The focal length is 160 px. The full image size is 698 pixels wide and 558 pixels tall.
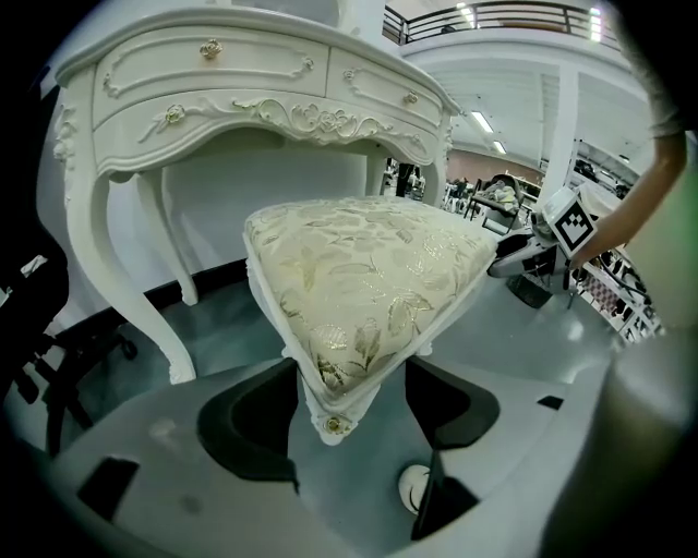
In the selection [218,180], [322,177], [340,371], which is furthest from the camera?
[322,177]

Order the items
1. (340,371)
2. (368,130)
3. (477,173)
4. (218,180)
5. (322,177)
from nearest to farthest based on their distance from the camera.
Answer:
(340,371)
(368,130)
(218,180)
(322,177)
(477,173)

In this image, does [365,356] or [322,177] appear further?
[322,177]

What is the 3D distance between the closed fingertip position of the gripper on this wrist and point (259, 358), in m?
0.48

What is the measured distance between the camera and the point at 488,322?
66.5 centimetres

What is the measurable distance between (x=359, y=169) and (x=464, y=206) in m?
4.83

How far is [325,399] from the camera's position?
0.07m

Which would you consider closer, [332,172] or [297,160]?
[297,160]

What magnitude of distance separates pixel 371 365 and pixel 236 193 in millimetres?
726

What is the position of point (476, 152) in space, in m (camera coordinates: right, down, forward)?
(4.430, -4.569, 4.140)

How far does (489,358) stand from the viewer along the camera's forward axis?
0.51 m

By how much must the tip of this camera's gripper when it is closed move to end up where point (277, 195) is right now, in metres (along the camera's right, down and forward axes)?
(-0.319, -0.405, 0.499)

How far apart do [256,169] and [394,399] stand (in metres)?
0.89

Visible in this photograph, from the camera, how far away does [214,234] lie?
1.758ft

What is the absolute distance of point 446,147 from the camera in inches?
16.97

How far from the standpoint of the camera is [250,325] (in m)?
0.52

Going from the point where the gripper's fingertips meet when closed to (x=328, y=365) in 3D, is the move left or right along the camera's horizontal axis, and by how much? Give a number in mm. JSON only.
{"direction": "left", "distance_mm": 19}

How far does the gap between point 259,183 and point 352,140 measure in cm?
45.2

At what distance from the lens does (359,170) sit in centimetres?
75.2

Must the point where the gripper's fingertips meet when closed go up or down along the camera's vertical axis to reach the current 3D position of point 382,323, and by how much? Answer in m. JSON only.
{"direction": "up", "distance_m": 0.030}

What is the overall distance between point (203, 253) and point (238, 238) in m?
0.16

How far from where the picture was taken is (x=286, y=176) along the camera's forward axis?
582 millimetres

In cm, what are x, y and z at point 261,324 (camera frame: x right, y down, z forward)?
(-32.6, 16.2, 53.6)

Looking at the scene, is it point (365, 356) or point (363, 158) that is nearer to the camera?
point (365, 356)

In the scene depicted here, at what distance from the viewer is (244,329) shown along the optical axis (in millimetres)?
507

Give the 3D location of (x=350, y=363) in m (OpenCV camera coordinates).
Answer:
(-0.001, 0.040, 0.073)

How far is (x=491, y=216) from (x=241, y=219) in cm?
252.4
